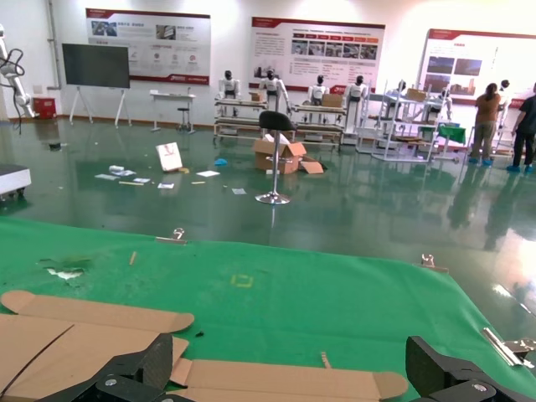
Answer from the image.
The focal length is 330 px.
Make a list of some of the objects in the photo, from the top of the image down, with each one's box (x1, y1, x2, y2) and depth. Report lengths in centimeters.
1. wall poster: [86, 8, 211, 85], 504.2 cm
2. wall poster: [250, 17, 385, 92], 489.1 cm
3. wall poster: [420, 29, 536, 107], 449.4 cm
4. black display screen: [62, 44, 130, 88], 524.3 cm
5. white humanoid robot: [259, 70, 291, 114], 495.4 cm
6. white humanoid robot: [219, 70, 241, 117], 511.6 cm
7. white humanoid robot: [343, 75, 368, 133], 494.9 cm
8. white humanoid robot: [307, 75, 329, 124], 502.1 cm
9. white humanoid robot: [498, 80, 512, 129], 453.7 cm
10. white humanoid robot: [438, 87, 453, 121], 451.9 cm
11. white folding table: [150, 90, 196, 133], 530.9 cm
12. red box: [34, 97, 56, 119], 551.6 cm
13. open cardboard box: [253, 139, 307, 174], 401.6 cm
14. white sign board: [156, 142, 183, 172], 405.4 cm
15. flattened cardboard box: [0, 291, 193, 333], 51.6 cm
16. open cardboard box: [0, 291, 193, 402], 42.0 cm
17. flattened cardboard box: [0, 314, 188, 402], 40.3 cm
18. flattened cardboard box: [171, 358, 408, 402], 40.6 cm

